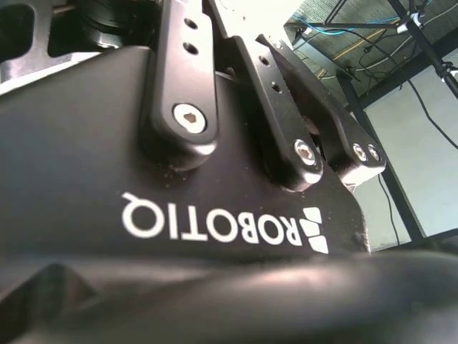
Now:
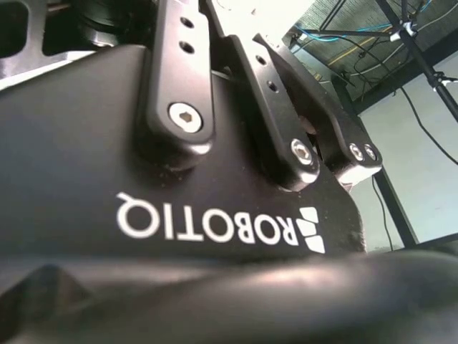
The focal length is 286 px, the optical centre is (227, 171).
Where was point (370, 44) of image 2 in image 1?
[376, 37]
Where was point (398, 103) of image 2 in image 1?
[405, 97]
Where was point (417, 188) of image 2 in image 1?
[424, 183]
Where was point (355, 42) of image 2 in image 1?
[361, 35]
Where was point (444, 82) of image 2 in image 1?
[452, 72]
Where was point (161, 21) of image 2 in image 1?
moved
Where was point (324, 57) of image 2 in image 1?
[329, 52]
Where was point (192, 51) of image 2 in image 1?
moved
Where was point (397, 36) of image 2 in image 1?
[404, 28]
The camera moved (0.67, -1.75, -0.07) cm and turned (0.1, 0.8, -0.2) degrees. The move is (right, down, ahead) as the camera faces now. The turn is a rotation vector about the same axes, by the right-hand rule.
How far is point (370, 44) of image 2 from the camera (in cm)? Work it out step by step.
Same point in image 1: (376, 37)
Lens distortion: small
Without the rotation = (376, 37) rotated by (-0.1, -0.8, 0.2) degrees = (371, 39)
Parallax in y = 39 - 44 = -5 px, too small to triangulate
Estimated depth ~ 113.7 cm
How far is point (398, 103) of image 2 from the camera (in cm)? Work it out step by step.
Same point in image 1: (405, 97)
Lens distortion: small
Without the rotation = (405, 97) rotated by (-0.1, -0.8, 0.2) degrees = (400, 99)
Parallax in y = 99 - 103 = -4 px, too small to triangulate
Estimated depth ~ 132.9 cm
